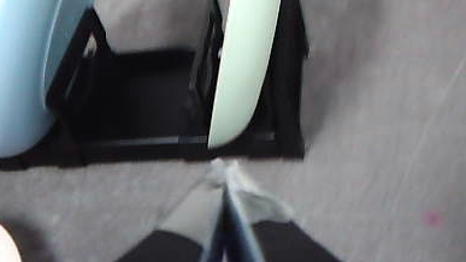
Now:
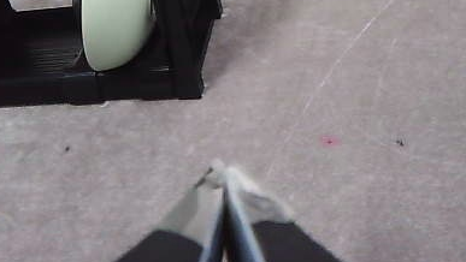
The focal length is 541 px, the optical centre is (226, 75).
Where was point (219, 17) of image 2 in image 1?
[308, 54]
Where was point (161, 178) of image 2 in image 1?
hidden
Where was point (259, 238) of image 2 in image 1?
on the gripper
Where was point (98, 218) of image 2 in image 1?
out of view
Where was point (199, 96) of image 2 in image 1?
[302, 157]
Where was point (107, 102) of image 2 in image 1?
[218, 160]
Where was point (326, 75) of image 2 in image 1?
[422, 135]
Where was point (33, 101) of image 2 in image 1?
[150, 158]
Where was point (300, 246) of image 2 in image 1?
on the gripper
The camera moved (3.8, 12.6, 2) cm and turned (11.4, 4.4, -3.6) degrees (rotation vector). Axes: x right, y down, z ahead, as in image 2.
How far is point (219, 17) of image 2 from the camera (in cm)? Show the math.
Match in image 1: (308, 54)
Lens distortion: small
Corrected for the turn = (308, 54) rotated by (-11.4, -4.4, 3.6) degrees = (264, 166)
Shift in y = 166 − 17 = 149 px
Pixels from centre = 166 − 75 = 91 px
Depth = (focal length × move down − pixels from centre × move ahead) ÷ shift = (541 × 12.6 − 91 × 2) ÷ 149 = (6816.6 − 182) ÷ 149 = 6634.6 ÷ 149 = 44.5 cm
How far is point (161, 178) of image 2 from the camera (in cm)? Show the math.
Match in image 1: hidden, so can't triangulate
Depth by eye ≈ 30.4 cm
